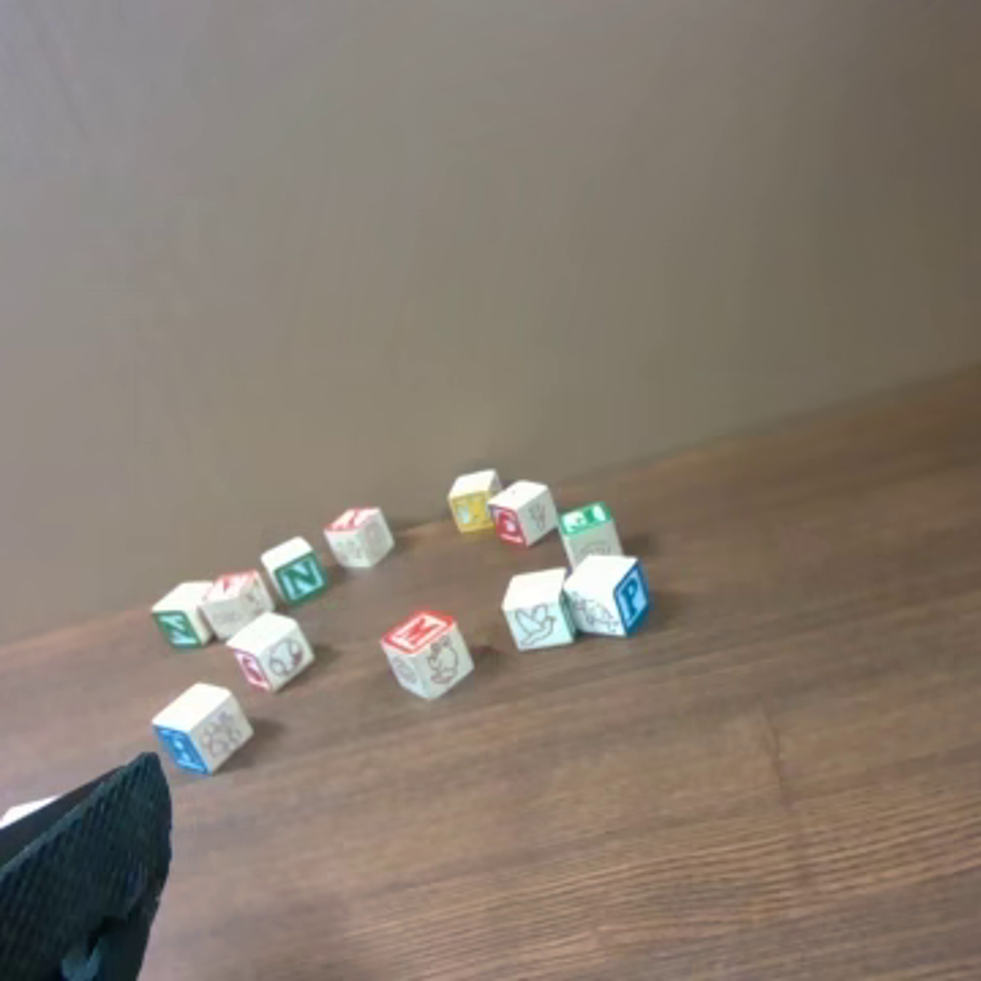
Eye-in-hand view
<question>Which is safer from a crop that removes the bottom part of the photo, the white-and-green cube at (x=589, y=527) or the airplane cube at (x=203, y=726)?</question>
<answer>The white-and-green cube</answer>
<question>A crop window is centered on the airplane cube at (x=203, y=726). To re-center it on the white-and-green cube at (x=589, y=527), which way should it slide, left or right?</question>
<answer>Right</answer>
